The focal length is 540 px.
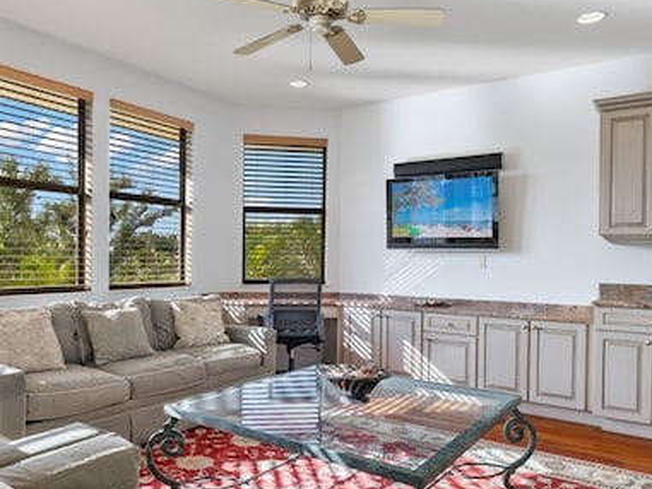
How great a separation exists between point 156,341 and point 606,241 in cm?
359

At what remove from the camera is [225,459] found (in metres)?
3.12

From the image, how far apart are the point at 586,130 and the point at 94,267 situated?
13.3 feet

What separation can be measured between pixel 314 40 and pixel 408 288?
251 cm

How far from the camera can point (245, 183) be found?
18.4ft

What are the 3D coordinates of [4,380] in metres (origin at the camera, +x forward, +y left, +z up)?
(2.62, 1.62, -0.69)

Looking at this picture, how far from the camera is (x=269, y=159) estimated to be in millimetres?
5686

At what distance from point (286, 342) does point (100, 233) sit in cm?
177

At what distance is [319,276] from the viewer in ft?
18.8

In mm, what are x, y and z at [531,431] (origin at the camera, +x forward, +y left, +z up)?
(2782, -1046, -961)

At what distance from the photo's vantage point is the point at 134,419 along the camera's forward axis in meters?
3.20

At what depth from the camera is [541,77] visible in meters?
4.64

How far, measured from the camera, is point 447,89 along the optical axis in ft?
16.6

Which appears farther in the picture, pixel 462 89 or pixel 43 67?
pixel 462 89

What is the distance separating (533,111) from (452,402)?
2942mm

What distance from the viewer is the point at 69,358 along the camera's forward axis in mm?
3448

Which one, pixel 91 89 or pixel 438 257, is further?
pixel 438 257

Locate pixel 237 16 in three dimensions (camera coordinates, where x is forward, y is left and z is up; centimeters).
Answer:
(343, 57, 145)

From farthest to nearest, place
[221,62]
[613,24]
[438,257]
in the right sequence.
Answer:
[438,257] > [221,62] > [613,24]

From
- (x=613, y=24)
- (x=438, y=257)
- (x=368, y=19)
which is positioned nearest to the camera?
(x=368, y=19)

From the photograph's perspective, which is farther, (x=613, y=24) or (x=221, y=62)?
(x=221, y=62)

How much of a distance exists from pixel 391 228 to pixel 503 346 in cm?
157

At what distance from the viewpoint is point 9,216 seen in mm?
3656
